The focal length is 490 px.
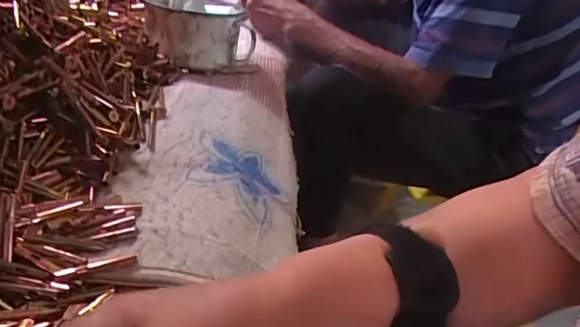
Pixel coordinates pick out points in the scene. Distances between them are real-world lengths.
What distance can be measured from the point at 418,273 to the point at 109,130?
1.119 ft

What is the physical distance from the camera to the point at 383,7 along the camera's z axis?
121.0 centimetres

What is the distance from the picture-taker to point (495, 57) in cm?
79.6

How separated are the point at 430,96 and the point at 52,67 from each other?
0.586 metres

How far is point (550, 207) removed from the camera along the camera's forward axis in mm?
268

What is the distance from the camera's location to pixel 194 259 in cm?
37.2

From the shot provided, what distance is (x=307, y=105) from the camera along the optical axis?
814 mm

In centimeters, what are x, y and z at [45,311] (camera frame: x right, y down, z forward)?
(-16.4, 9.9, 31.2)

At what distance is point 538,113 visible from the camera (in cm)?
87.0

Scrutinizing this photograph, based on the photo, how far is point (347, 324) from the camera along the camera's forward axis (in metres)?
0.244

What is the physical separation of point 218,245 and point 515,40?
0.649 metres

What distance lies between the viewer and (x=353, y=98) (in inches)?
31.99

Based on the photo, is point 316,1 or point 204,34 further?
point 316,1

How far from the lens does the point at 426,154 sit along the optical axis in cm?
92.2

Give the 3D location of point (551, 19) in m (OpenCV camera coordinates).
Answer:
(0.401, -0.221, 0.821)

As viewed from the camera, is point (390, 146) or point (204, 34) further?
point (390, 146)

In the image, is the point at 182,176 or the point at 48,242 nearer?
the point at 48,242

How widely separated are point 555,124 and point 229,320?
83.3 cm

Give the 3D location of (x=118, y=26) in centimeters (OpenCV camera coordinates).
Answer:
(-29.8, -23.9, 84.6)

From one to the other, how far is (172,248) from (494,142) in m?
0.698

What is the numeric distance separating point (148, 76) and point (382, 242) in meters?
0.452

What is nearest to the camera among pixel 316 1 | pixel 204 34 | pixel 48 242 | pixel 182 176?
pixel 48 242

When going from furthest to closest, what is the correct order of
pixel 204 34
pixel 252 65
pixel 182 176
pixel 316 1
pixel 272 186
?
pixel 316 1, pixel 252 65, pixel 204 34, pixel 272 186, pixel 182 176
